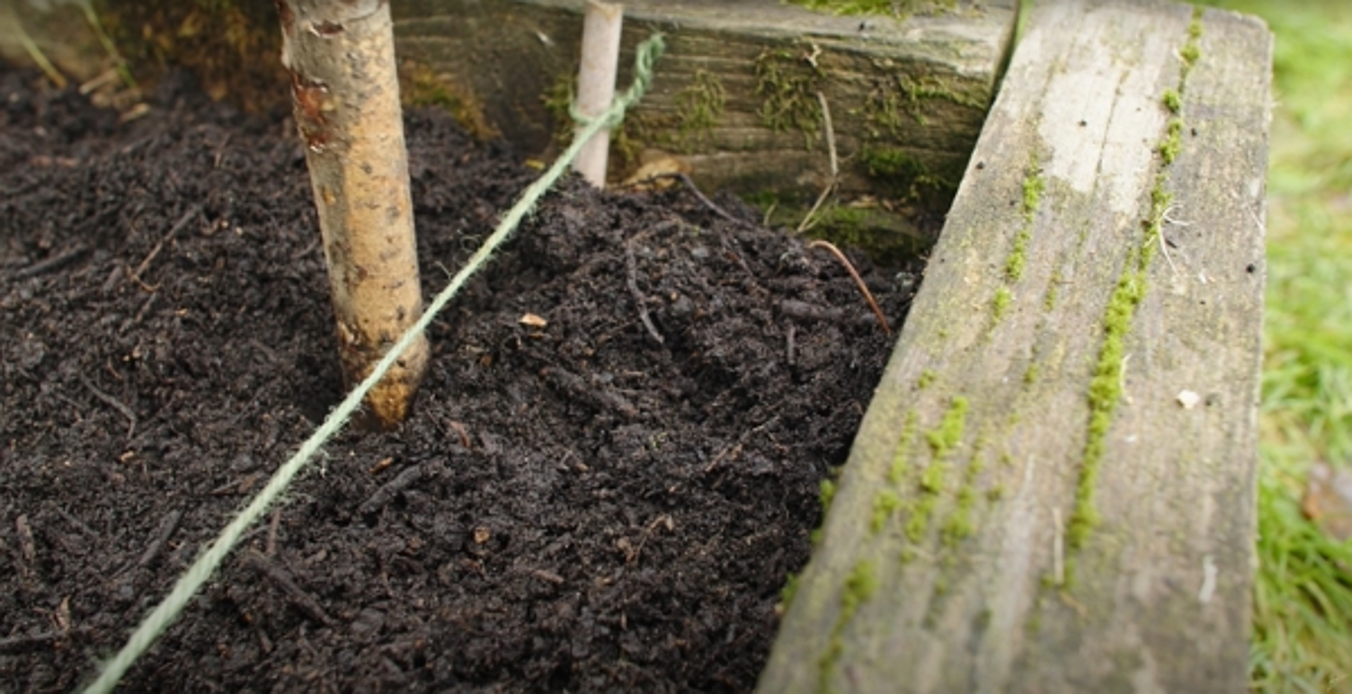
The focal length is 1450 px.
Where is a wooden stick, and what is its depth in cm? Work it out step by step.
Pixel: (857, 280)
Opposite edges: (823, 242), (891, 334)
Size in the image = √((891 - 823)² + (334 - 242)²) = 114 px
Real size ≈ 4.3 cm
Distance from the camera = focal length × real size / size in the image = 1450 × 4.3 / 114 = 54.7 cm
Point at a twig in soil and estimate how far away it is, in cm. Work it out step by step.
Pixel: (834, 165)
Opposite edges: (805, 230), (825, 95)
Size in the image = √((825 - 805)² + (230 - 95)²) = 136 px
Real size ≈ 5.6 cm
Distance from the camera = focal length × real size / size in the image = 1450 × 5.6 / 136 = 59.7 cm
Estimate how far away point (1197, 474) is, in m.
0.416
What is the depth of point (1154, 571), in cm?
39.7
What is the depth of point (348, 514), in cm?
49.2
